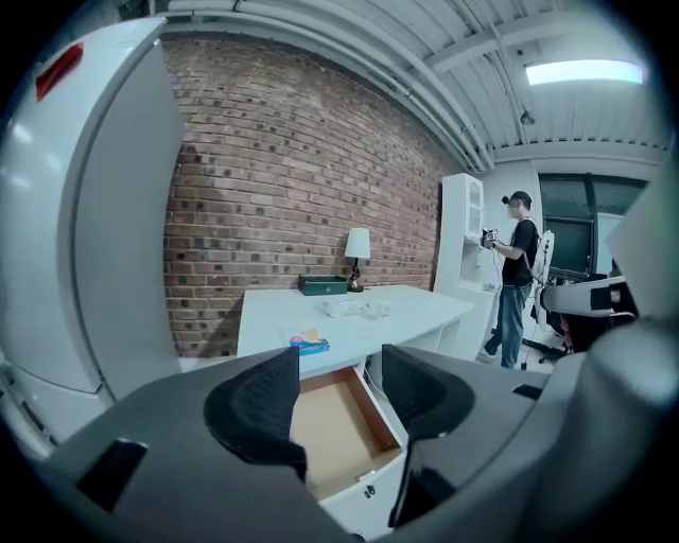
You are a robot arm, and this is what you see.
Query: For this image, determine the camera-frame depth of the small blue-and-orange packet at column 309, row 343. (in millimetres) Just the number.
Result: 375
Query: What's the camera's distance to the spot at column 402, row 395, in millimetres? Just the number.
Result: 70
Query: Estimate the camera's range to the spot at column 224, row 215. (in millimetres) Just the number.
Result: 678
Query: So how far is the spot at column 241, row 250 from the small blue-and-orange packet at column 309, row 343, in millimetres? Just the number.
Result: 635
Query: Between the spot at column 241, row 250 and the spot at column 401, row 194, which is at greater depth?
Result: spot at column 401, row 194
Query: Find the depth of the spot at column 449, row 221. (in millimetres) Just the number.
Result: 1537
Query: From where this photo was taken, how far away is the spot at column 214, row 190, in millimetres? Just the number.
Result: 630
